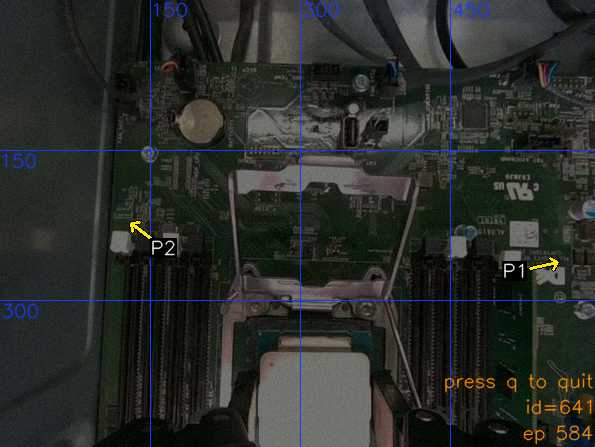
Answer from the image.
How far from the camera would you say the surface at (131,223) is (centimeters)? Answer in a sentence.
The surface at (131,223) has a depth from the camera of 17.1 centimeters.
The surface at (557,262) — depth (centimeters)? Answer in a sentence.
The surface at (557,262) appears at a camera distance of 17.2 centimeters.
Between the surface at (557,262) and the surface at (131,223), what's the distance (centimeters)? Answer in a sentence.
Measured in 3D, the distance from the surface at (557,262) to the surface at (131,223) is 19.0 centimeters.
